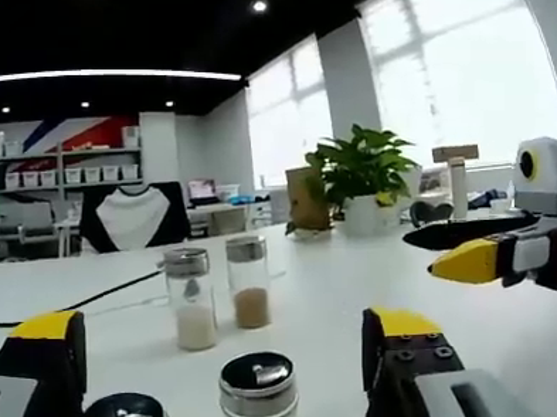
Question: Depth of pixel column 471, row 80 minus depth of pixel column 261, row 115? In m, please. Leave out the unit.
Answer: -2.40

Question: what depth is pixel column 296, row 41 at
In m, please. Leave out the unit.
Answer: 3.33

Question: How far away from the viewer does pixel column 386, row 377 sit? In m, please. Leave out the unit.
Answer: 0.08

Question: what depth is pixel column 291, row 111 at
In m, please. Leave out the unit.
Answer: 3.69

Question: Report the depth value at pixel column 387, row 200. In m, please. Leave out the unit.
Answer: 0.94

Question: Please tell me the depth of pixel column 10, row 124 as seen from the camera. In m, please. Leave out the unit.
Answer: 3.44

